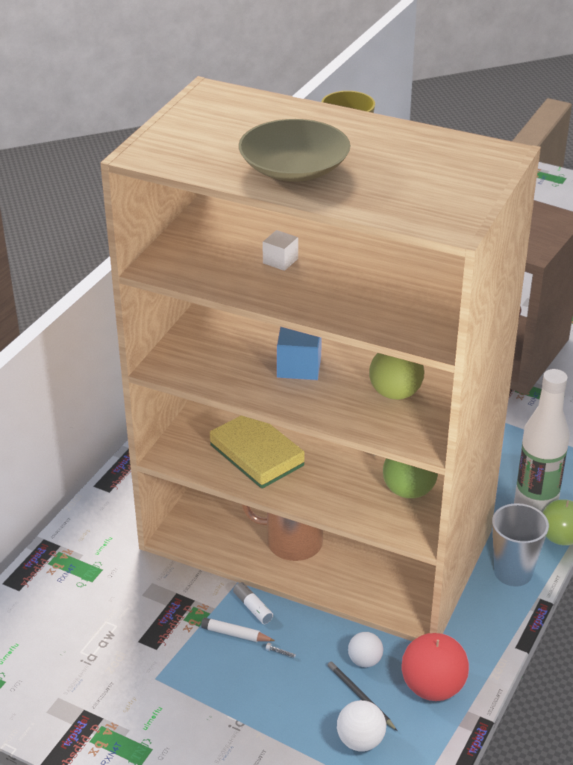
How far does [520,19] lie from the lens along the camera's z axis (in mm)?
4258

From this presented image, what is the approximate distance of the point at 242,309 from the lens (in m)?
1.504

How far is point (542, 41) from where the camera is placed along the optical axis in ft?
14.224

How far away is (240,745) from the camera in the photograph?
1.585 meters

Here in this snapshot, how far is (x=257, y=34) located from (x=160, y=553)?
249.4cm

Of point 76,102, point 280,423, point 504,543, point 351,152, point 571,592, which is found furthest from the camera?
point 76,102

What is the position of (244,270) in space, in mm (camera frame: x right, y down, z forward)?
(-48, -129, 1565)

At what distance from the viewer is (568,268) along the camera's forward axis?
205.4 cm

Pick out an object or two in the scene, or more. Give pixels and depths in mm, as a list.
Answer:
- block [298, 355]: 1616 mm
- ball [361, 725]: 1545 mm

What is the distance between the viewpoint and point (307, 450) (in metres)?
1.757

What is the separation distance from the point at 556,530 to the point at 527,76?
276.0 centimetres

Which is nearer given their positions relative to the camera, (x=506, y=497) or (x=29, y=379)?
(x=29, y=379)

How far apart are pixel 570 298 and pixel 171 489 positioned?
71.0 centimetres

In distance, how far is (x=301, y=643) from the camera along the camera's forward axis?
170.5 centimetres

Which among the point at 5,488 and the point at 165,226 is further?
the point at 5,488

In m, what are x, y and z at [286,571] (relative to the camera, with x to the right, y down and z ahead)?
(0.000, 0.249, 1.788)

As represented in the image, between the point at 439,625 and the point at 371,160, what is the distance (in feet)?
1.931

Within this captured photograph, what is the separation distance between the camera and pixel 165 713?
5.319 feet
